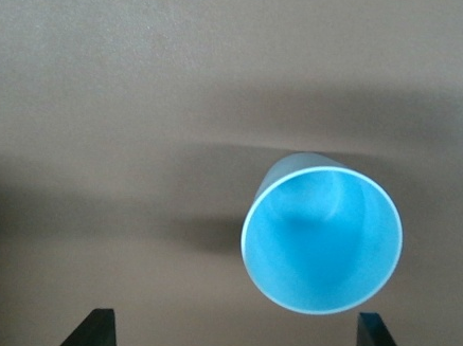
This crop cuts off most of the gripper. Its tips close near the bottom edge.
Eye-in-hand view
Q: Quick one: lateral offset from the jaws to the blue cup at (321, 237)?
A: 4.8 centimeters right
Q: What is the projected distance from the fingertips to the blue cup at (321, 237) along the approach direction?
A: 10.7 centimeters
